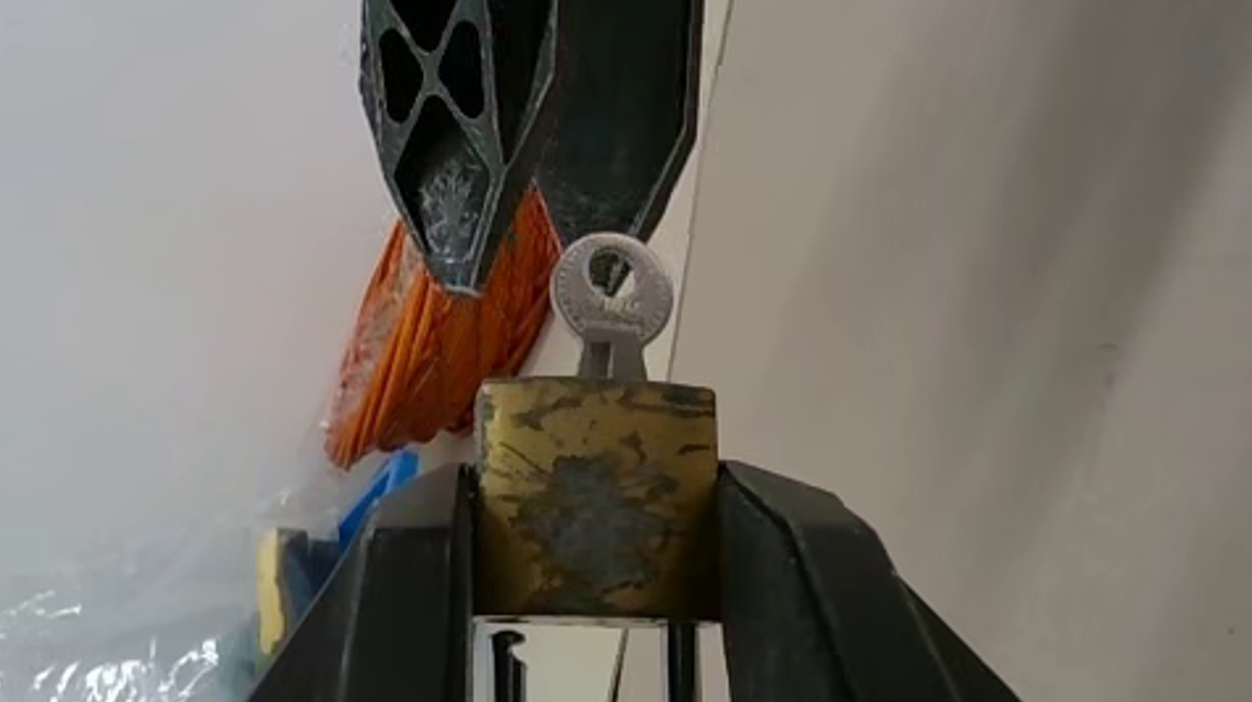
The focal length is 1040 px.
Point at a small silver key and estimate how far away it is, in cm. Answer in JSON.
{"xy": [614, 308], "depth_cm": 10.8}
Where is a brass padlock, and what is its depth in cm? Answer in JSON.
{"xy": [593, 503], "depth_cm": 9.5}
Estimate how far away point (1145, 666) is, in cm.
15.0
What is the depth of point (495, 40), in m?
0.110
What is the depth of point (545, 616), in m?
0.094
